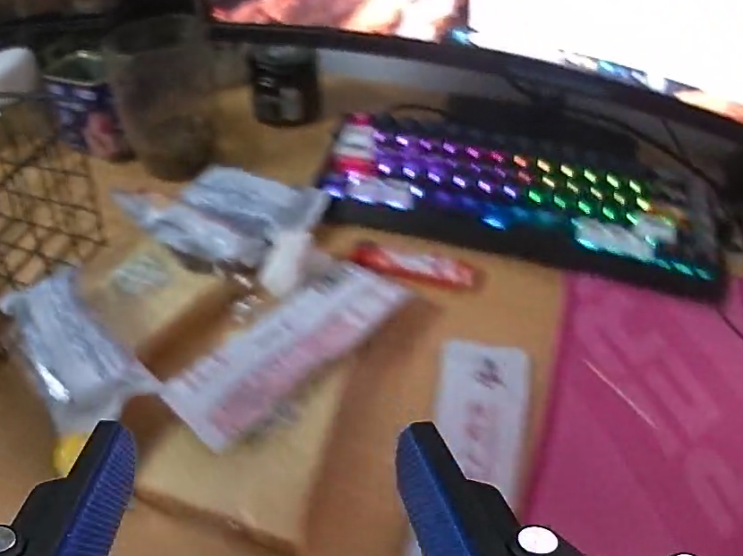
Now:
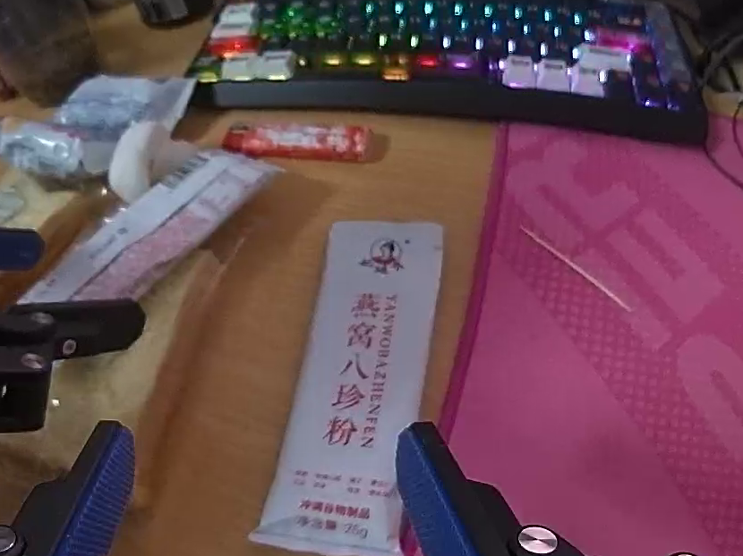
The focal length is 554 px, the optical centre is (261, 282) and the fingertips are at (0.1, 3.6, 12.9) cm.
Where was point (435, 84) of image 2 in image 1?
[525, 234]
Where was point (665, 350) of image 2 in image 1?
[678, 458]
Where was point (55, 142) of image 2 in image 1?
[209, 230]
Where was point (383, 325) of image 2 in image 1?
[487, 427]
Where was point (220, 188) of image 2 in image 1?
[367, 302]
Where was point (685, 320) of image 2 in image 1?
[693, 437]
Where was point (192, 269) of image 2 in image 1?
[342, 366]
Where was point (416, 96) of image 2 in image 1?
[508, 241]
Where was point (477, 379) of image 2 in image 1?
[551, 471]
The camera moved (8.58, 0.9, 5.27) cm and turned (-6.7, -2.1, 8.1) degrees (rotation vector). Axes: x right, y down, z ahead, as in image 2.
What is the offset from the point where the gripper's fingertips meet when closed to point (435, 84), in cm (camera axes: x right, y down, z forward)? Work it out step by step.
Same point in image 1: (525, 234)
Lens distortion: too large to triangulate
Depth by eye ≈ 26.6 cm
Right of the camera ≈ 9.1 cm
Down from the camera ≈ -10.4 cm
Offset = (right, down, depth) − fingertips = (9.1, -10.4, 26.6) − (0.1, 3.6, 12.9) = (9.0, -14.0, 13.7) cm
Would closing now pinch that exact spot? no
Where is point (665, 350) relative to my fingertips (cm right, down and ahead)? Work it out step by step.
Same point in image 1: (678, 458)
Lens distortion: too large to triangulate
Depth by eye ≈ 17.3 cm
Right of the camera ≈ 15.8 cm
Down from the camera ≈ 2.7 cm
Offset = (right, down, depth) − fingertips = (15.8, 2.7, 17.3) − (0.1, 3.6, 12.9) = (15.7, -0.9, 4.4) cm
Would closing now pinch that exact spot? no
